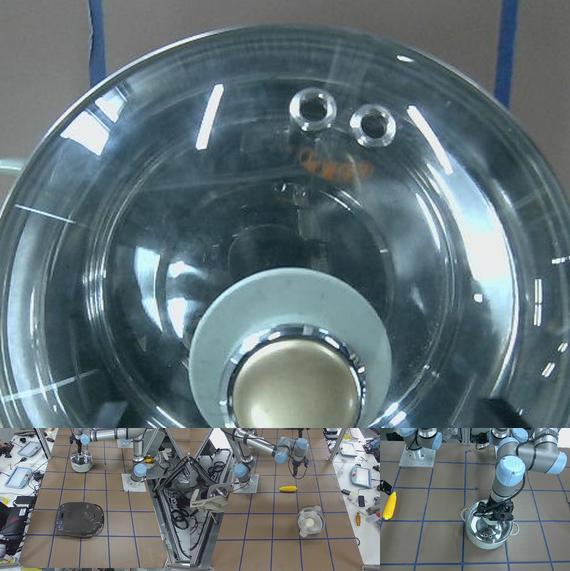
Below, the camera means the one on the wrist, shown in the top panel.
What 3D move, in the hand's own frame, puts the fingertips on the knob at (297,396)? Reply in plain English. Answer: Along the gripper's own axes, the knob at (297,396) is offset from the fingertips by 1 mm left, 5 mm up and 2 mm forward.
